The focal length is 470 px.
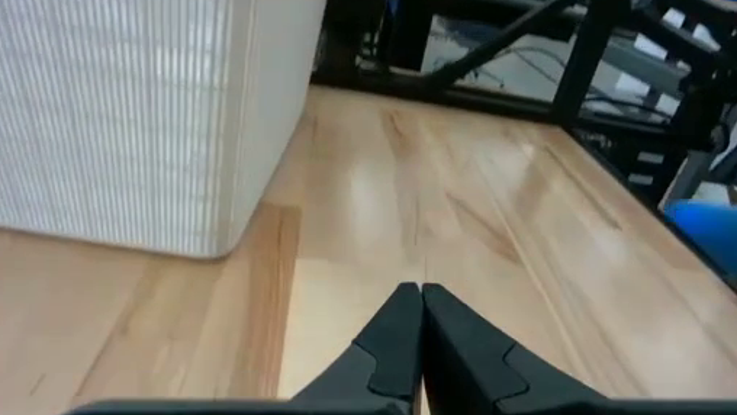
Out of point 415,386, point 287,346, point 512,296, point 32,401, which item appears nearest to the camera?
point 415,386

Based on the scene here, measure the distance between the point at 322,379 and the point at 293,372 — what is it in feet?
0.68

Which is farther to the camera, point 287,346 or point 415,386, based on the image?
point 287,346

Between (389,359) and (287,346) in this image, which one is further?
(287,346)

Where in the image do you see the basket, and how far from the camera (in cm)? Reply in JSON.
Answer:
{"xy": [86, 86], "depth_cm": 26.0}

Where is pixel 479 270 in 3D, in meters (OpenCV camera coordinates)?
(0.088, 0.050, 0.369)

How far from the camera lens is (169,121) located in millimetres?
270

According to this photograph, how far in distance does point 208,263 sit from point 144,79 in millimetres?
125

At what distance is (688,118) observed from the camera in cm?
77.7

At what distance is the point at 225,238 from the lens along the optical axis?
316 mm

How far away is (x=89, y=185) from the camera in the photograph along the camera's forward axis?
29.3 cm

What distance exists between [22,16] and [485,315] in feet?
1.05

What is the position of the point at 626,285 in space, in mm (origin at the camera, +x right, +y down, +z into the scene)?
(218, 66, 388)

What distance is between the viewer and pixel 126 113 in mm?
267

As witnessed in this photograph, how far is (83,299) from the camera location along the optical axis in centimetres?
27.3

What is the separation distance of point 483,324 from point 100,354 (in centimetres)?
23.3

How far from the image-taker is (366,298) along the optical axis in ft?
1.04

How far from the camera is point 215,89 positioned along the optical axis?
261 mm
